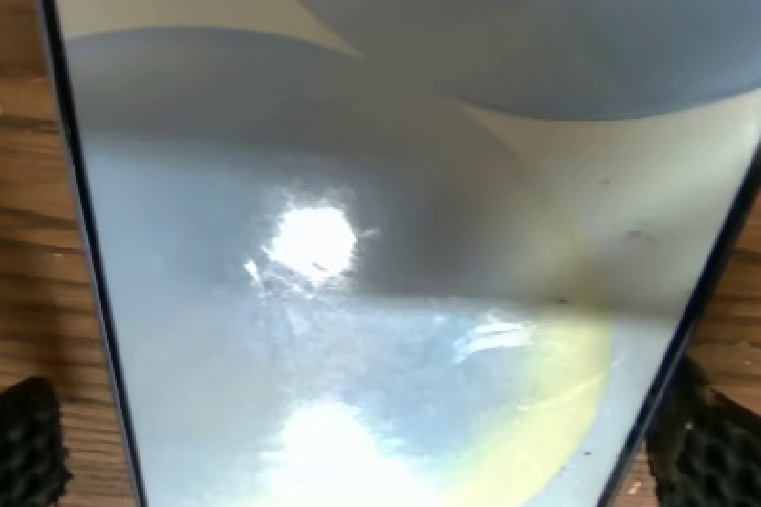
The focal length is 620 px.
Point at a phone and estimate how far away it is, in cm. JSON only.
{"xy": [431, 69], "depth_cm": 6.7}
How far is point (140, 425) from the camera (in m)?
0.098
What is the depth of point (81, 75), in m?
0.070
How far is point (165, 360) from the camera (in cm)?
9.1
